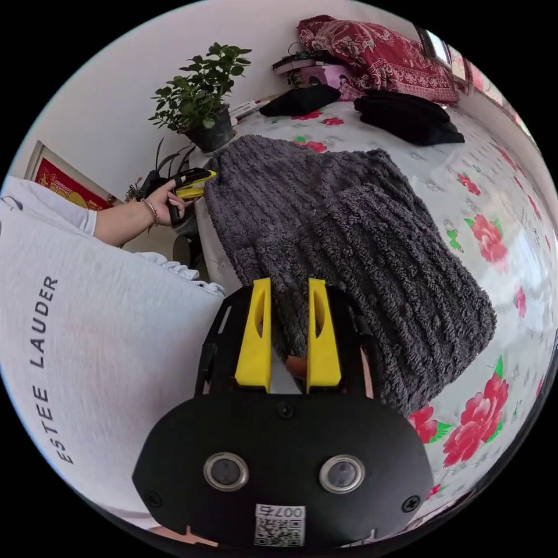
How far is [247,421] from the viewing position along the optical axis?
0.134 ft

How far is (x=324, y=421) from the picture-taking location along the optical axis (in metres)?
0.040

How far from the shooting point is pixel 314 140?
36.0 cm
